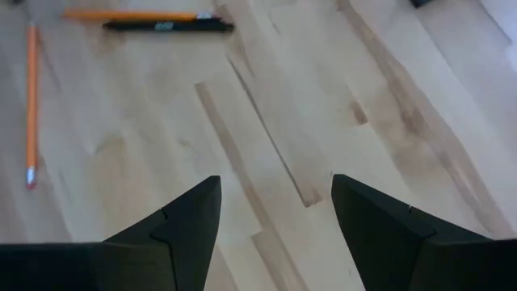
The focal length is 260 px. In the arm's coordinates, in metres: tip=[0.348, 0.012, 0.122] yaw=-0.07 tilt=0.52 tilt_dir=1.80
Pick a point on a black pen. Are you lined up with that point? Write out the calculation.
Black pen: pixel (166, 26)
Where the gripper would land: (292, 184)
Offset right in the image ~ -0.125 m
Offset up in the image ~ 0.159 m
Image right, in the arm's axes = (cos(yaw), sin(yaw)) = (cos(-0.07), sin(-0.07)) = (0.998, -0.070)
Image up, in the arm's axes = (-sin(yaw), cos(yaw)) = (0.070, 0.998)
Move = offset right * image right + offset up * image up = -0.125 * (0.998, -0.070) + 0.159 * (0.070, 0.998) = (-0.114, 0.167) m
Target = tip + move = (0.348, 0.012) + (-0.114, 0.167) = (0.234, 0.179) m
Length of the move = sqrt((-0.114)**2 + 0.167**2) = 0.202 m
Lined up (within 0.02 m)? 0.202 >= 0.02, so no
